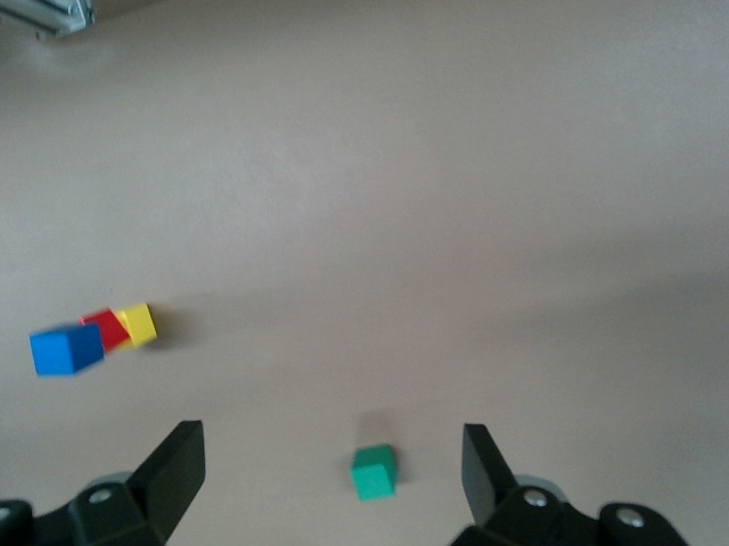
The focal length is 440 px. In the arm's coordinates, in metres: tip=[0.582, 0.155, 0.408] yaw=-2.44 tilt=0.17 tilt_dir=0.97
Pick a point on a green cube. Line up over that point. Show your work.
Green cube: pixel (375, 472)
Going straight down, the gripper lands at: (409, 269)
Offset right in the picture ≈ -0.040 m
Offset up in the picture ≈ -0.256 m
Picture right, in the arm's axes = (cos(yaw), sin(yaw)) = (cos(-2.44), sin(-2.44)) = (-0.764, -0.645)
Picture up, in the arm's axes = (-sin(yaw), cos(yaw)) = (0.645, -0.764)
Move = offset right * picture right + offset up * picture up = -0.040 * (-0.764, -0.645) + (-0.256) * (0.645, -0.764) = (-0.135, 0.221) m
Target = tip + move = (0.582, 0.155) + (-0.135, 0.221) = (0.447, 0.376) m
Length of the move = sqrt((-0.135)^2 + 0.221^2) = 0.259 m
Already lined up (within 0.02 m)? 0.259 >= 0.02, so no
